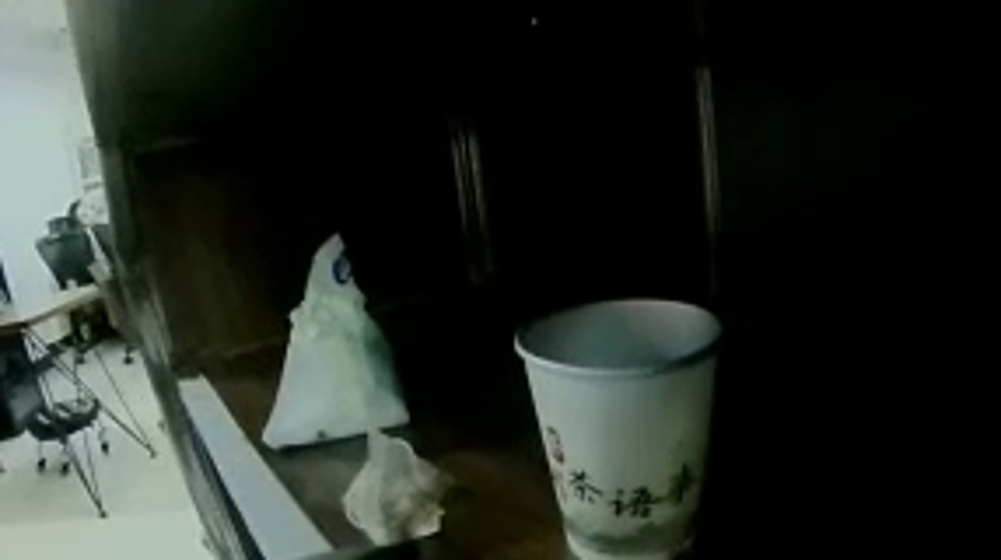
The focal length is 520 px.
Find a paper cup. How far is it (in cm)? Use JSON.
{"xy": [617, 372], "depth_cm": 14.1}
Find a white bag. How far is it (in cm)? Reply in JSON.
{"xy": [337, 390], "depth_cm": 28.5}
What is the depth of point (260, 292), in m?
0.51
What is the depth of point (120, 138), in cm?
36.7
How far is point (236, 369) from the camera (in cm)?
43.7
